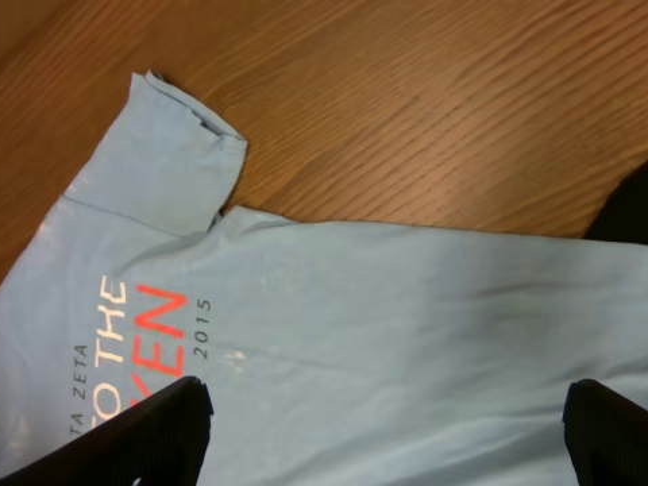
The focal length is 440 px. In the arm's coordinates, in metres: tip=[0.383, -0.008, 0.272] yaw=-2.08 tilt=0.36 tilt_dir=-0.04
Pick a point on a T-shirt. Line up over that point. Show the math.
T-shirt: pixel (388, 343)
Going straight down, the gripper lands at: (444, 247)
Error right in the image ~ -0.047 m
Error up in the image ~ -0.086 m
Image right, in the arm's axes = (cos(yaw), sin(yaw)) = (cos(-2.08), sin(-2.08)) = (-0.487, -0.873)
Image up, in the arm's axes = (-sin(yaw), cos(yaw)) = (0.873, -0.487)
Move = error right * image right + error up * image up = -0.047 * (-0.487, -0.873) + (-0.086) * (0.873, -0.487) = (-0.052, 0.083) m
Goal = tip + move = (0.383, -0.008) + (-0.052, 0.083) = (0.331, 0.075) m
Distance to move = sqrt((-0.052)**2 + 0.083**2) = 0.098 m
Lined up already (within 0.02 m)? 0.098 >= 0.02, so no
